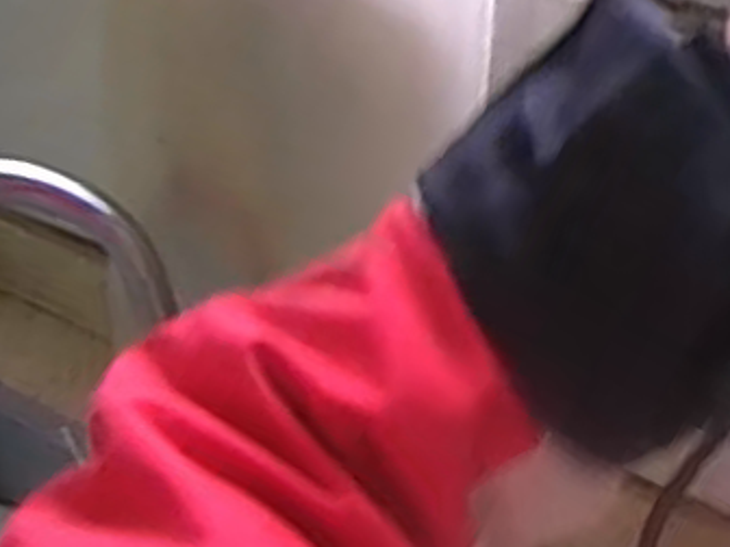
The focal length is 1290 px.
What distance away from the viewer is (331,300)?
1.050 ft

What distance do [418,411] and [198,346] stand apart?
6.7 centimetres

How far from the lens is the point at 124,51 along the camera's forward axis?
865 millimetres

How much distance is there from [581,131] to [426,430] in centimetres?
7.9

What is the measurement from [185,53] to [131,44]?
4.7 centimetres

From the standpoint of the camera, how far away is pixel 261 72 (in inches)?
31.66

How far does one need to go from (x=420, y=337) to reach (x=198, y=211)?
58.3 centimetres

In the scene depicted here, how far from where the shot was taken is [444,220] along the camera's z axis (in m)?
0.321

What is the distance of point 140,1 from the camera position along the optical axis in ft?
2.757

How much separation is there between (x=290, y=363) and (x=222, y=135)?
554mm

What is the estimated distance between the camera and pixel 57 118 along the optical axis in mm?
1331

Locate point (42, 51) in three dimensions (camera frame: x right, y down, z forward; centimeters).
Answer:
(-31.8, -22.0, 128.6)

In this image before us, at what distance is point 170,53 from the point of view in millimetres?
842

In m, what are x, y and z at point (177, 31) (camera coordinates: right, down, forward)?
(-0.120, -0.155, 0.832)

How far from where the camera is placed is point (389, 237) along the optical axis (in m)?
0.326

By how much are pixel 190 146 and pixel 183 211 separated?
0.048 m

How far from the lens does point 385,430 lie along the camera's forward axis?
299mm

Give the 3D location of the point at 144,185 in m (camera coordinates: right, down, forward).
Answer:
(-0.152, -0.061, 0.894)
